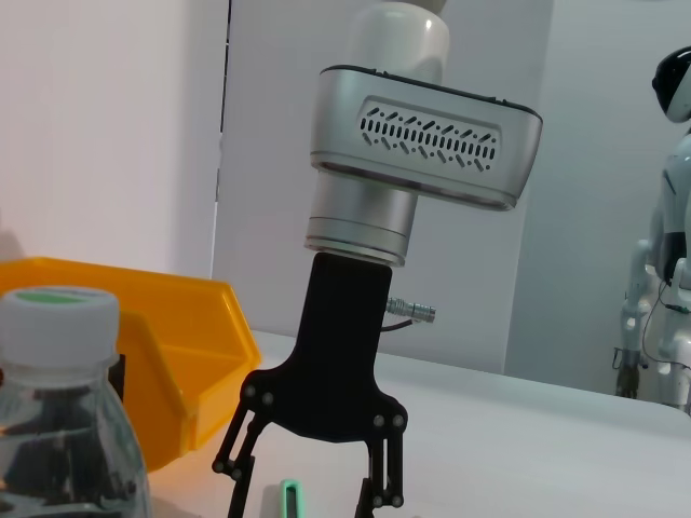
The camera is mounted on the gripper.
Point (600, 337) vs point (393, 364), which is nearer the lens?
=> point (393, 364)
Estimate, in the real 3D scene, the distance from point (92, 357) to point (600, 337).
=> roughly 2538 mm
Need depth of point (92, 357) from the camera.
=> Close to 187 mm.
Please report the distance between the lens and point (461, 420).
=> Close to 639 mm.
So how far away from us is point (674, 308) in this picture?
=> Maybe 1711 mm.
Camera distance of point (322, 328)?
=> Its depth is about 314 mm.
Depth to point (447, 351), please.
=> Maybe 850 mm.
